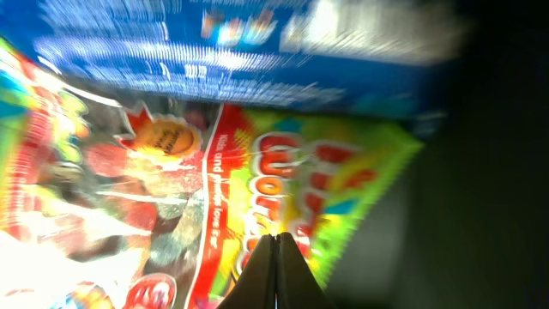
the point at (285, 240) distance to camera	9 cm
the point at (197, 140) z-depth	13 cm
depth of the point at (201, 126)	13 cm
